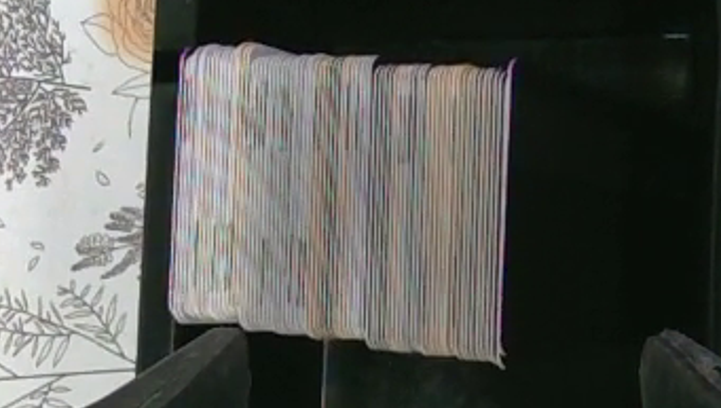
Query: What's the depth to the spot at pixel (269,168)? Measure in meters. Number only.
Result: 0.178
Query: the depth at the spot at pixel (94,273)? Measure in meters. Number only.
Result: 0.282
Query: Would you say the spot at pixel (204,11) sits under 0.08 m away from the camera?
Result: No.
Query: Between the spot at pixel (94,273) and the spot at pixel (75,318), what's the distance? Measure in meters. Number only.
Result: 0.015
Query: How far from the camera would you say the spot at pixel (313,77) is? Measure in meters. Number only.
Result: 0.177
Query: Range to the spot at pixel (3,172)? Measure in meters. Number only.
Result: 0.295
